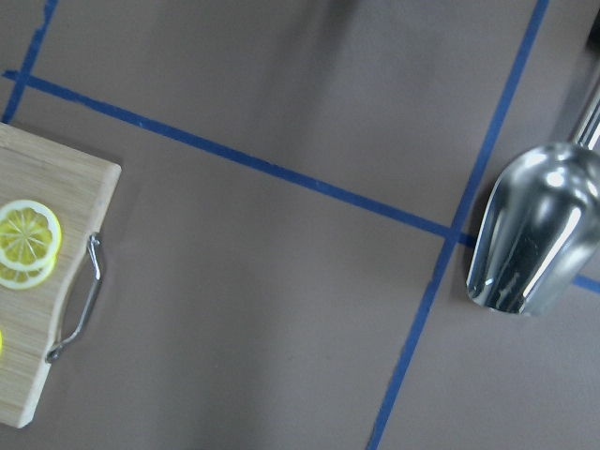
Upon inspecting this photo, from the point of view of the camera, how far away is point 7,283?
362 mm

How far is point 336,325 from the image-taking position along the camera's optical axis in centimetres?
37.8

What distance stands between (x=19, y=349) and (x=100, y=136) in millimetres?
194

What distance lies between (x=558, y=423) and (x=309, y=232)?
0.274 meters

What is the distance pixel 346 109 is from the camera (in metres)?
0.377

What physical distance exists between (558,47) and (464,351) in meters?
0.277

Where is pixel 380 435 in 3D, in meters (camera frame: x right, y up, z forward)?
(0.069, -0.185, 0.379)

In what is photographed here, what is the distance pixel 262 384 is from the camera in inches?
14.94

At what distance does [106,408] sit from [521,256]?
1.236ft

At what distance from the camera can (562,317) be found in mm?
377

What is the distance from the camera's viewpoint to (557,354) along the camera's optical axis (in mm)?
377

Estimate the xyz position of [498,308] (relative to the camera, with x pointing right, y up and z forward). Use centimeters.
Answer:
(16.5, -7.1, 36.2)

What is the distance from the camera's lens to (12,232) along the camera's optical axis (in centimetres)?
35.7

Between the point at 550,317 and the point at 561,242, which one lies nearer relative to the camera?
the point at 561,242

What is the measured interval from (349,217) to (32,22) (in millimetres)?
327

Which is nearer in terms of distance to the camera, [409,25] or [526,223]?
[526,223]

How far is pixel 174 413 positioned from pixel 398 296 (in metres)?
0.222

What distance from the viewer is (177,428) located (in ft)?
1.247

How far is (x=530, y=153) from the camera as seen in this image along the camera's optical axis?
33.7 centimetres

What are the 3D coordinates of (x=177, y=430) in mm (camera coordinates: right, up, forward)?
(-108, -182, 380)
